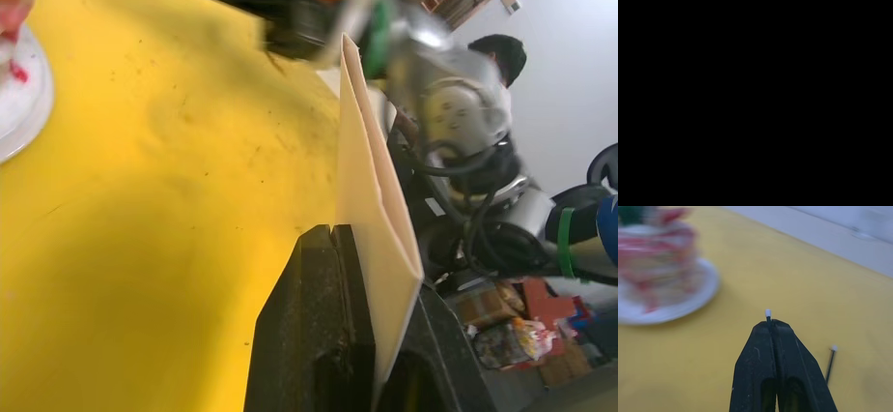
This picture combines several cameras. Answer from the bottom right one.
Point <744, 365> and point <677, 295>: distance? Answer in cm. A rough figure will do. 12 cm
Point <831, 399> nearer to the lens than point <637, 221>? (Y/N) Y
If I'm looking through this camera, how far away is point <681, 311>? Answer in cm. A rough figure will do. 16 cm
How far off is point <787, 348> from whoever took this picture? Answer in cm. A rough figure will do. 7 cm
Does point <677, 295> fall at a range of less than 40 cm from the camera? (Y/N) Y
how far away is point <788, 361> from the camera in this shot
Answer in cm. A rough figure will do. 6 cm
